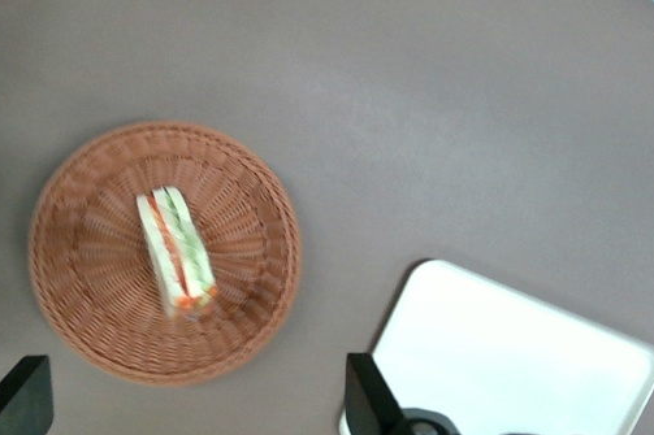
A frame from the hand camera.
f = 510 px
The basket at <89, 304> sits 58.3 centimeters from the camera.
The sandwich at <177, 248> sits 50.7 centimeters from the camera.
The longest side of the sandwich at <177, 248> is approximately 15.8 centimeters.
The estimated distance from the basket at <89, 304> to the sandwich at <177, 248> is 15.7 centimeters.
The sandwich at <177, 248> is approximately 5.5 centimeters in width.
